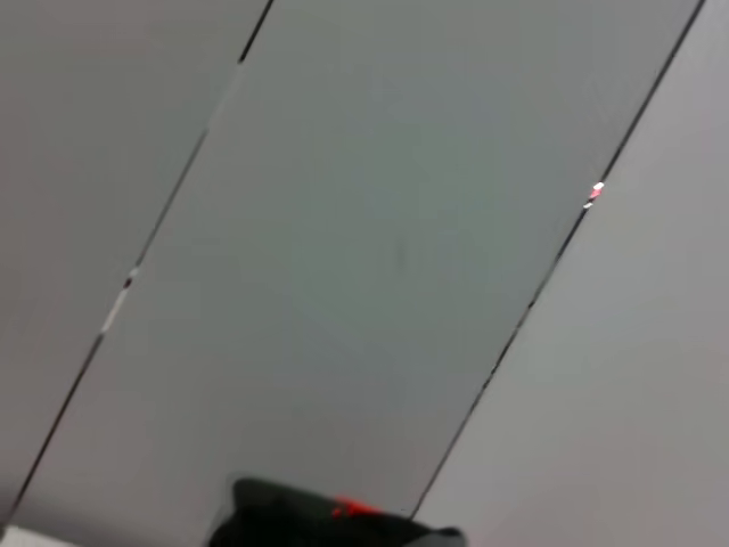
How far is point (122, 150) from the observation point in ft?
2.148

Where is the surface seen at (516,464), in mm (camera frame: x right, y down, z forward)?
(156, 204, 748)

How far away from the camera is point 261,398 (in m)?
0.739

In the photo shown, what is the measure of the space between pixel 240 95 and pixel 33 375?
1.119ft

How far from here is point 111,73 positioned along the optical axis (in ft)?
2.091

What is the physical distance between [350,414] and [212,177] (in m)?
0.297

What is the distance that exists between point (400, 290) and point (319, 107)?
209mm

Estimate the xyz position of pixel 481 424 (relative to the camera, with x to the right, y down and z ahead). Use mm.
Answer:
(121, 165, 765)

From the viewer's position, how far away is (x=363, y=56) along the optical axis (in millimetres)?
670

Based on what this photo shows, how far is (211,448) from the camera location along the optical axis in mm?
740

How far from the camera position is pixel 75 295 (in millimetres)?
675

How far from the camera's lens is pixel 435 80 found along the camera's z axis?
2.254ft

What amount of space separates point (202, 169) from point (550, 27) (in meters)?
0.371

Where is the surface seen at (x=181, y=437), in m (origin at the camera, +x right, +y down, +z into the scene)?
(-0.200, 0.170, 0.730)

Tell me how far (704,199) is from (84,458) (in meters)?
0.697

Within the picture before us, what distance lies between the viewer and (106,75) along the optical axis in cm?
63.7

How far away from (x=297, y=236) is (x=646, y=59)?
400mm

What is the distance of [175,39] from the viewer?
2.101 feet
